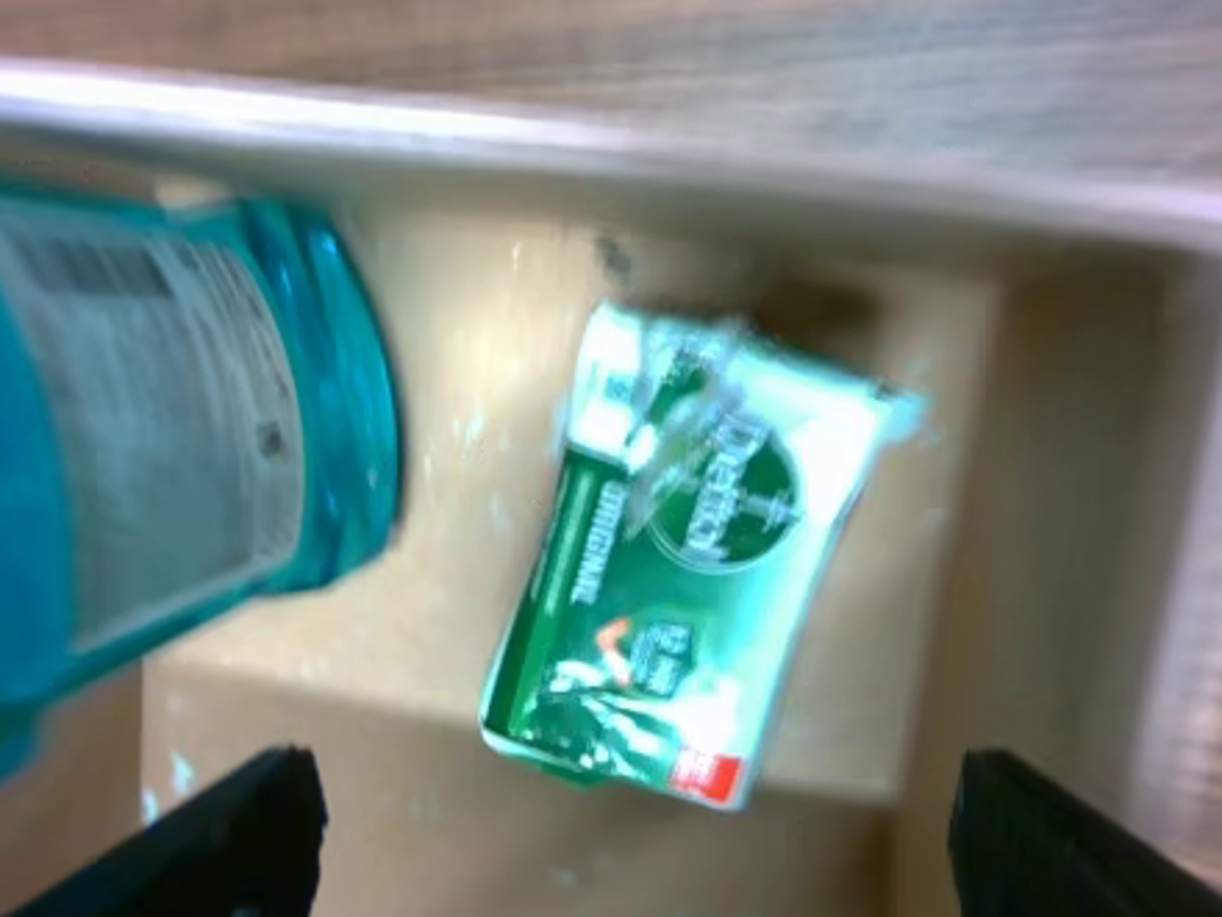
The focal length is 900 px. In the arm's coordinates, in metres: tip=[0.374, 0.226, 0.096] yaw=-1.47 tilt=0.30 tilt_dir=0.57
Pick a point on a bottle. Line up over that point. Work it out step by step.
Bottle: at (70, 395)
Spot straight below the gripper: (677, 606)
Offset right in the image ~ -0.069 m
Offset up in the image ~ 0.041 m
Image right, in the arm's axes = (cos(yaw), sin(yaw)) = (cos(-1.47), sin(-1.47)) = (0.101, -0.995)
Image up, in the arm's axes = (-sin(yaw), cos(yaw)) = (0.995, 0.101)
Move = offset right * image right + offset up * image up = -0.069 * (0.101, -0.995) + 0.041 * (0.995, 0.101) = (0.034, 0.073) m
Target = tip + move = (0.374, 0.226) + (0.034, 0.073) = (0.408, 0.299) m
Length of the move = sqrt(0.034**2 + 0.073**2) = 0.081 m
Already lined up (within 0.02 m)? 0.081 >= 0.02, so no
